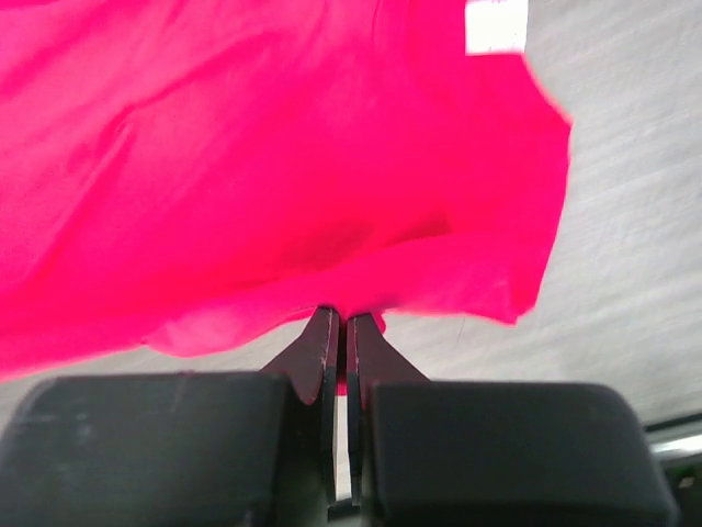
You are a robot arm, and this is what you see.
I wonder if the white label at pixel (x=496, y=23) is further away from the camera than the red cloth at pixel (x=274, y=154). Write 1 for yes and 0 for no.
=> 0
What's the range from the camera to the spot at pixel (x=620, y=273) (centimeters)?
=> 26.9 cm
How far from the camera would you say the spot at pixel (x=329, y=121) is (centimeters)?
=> 28.4 cm
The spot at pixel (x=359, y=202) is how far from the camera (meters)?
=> 0.289 m
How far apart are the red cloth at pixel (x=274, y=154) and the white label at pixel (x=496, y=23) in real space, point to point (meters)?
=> 0.161 m
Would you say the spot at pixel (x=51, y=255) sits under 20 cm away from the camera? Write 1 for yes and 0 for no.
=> 0
